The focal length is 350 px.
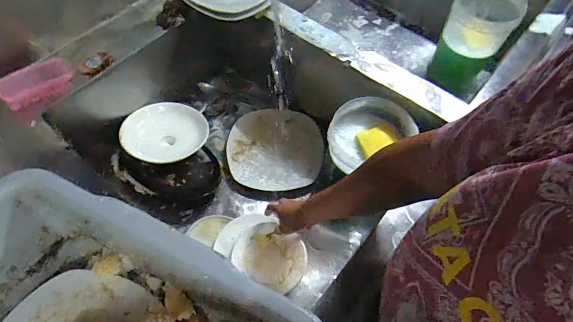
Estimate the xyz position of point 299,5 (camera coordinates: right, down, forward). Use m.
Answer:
(0.043, -0.581, 1.345)

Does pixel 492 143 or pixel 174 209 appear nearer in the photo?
pixel 492 143

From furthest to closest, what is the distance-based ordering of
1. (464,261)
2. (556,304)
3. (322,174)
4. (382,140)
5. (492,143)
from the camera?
(322,174), (382,140), (492,143), (464,261), (556,304)

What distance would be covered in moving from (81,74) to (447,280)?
734mm

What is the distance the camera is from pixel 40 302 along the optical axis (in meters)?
0.43

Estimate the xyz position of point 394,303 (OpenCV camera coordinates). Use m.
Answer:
(0.096, 0.128, 0.312)

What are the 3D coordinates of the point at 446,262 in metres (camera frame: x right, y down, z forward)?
(0.113, 0.073, 0.252)

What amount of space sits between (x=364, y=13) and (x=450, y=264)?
1224 millimetres

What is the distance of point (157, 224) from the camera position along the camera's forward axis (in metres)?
0.35

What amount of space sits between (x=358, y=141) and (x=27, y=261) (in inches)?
24.21

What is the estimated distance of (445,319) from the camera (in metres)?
0.26

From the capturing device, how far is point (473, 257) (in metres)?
0.23

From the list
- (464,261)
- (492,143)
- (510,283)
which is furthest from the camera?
(492,143)

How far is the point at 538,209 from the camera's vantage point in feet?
0.69

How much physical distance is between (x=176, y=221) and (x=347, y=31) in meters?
0.90

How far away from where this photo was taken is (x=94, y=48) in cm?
79.7

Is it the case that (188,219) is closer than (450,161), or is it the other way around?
(450,161)

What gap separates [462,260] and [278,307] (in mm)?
159

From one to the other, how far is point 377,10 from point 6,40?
1.16 meters

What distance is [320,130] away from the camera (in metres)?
0.94

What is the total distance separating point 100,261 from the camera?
1.468 feet

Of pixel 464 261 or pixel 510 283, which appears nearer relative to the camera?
pixel 510 283

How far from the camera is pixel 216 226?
79.3cm
